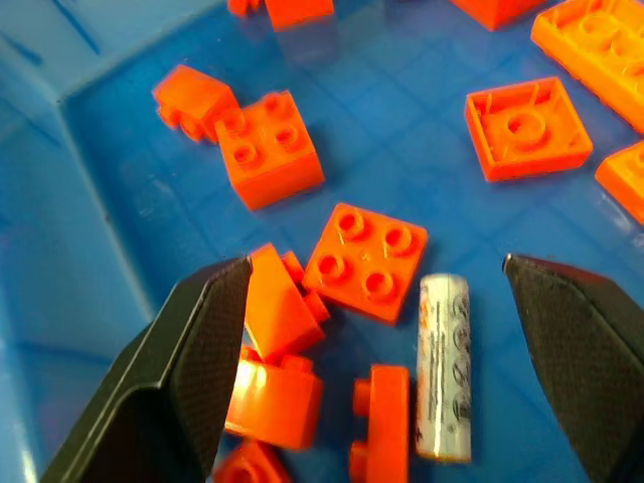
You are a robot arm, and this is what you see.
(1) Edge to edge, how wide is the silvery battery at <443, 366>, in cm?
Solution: 1.4 cm
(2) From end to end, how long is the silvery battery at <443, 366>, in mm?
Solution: 48 mm
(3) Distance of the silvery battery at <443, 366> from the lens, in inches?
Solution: 4.1 in
